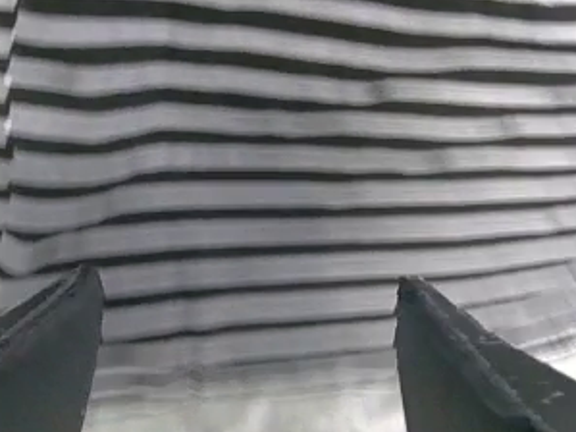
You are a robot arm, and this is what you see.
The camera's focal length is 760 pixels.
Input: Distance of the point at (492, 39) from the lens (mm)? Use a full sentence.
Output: The camera sees the point at (492, 39) at a depth of 220 millimeters.
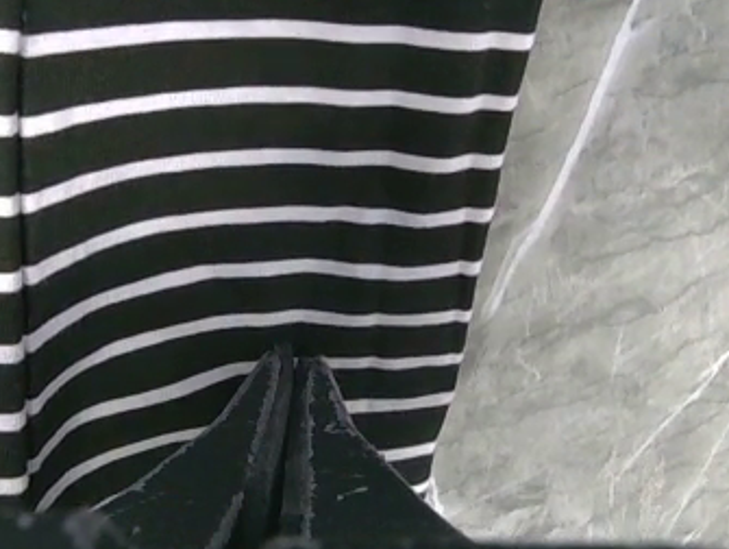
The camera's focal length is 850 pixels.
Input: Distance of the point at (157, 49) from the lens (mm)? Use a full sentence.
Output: The camera sees the point at (157, 49) at a depth of 119 millimeters.
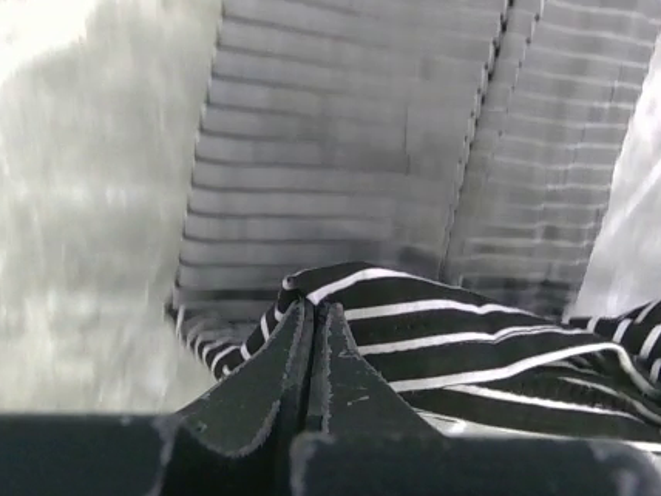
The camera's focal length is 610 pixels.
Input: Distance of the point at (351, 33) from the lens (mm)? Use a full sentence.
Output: The camera sees the point at (351, 33) at a depth of 220 millimeters.
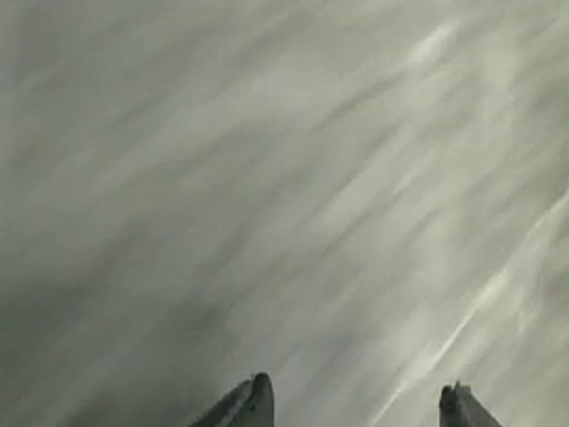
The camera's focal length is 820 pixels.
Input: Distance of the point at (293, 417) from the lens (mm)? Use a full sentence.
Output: The camera sees the point at (293, 417) at a depth of 167 millimeters.
